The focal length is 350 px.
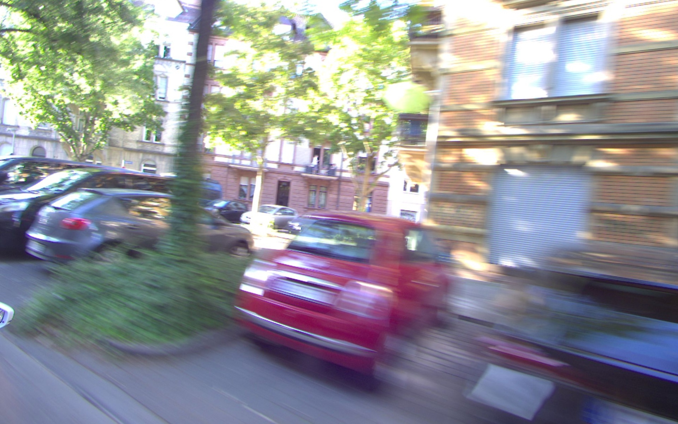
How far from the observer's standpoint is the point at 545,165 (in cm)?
850

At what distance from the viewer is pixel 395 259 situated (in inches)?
126

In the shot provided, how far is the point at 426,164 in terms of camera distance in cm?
1122

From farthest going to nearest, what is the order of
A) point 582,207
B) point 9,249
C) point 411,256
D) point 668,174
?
1. point 582,207
2. point 668,174
3. point 9,249
4. point 411,256

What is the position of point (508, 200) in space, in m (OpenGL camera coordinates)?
(4.33, 0.53, -9.01)

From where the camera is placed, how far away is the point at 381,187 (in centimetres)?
3268

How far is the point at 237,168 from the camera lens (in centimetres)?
3057

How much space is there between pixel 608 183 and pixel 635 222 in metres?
0.95

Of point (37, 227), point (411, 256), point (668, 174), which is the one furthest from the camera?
point (668, 174)

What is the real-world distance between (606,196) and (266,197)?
27370 millimetres

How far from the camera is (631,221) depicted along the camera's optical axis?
7576 millimetres

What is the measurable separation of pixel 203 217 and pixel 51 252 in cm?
246

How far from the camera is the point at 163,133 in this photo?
31.1m

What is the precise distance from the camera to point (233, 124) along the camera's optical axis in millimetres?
12691

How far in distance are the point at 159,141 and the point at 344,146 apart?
2485 cm

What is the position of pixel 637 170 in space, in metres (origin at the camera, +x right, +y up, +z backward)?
(6.43, 1.06, -7.53)

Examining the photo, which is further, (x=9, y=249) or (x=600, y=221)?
(x=600, y=221)

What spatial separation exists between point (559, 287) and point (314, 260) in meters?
1.94

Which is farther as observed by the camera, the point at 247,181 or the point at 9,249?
the point at 247,181

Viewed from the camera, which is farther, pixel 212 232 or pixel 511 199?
pixel 511 199

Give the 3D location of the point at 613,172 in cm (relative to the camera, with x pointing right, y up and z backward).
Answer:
(603, 103, -770)

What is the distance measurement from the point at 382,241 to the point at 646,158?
762cm

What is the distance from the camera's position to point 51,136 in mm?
30427
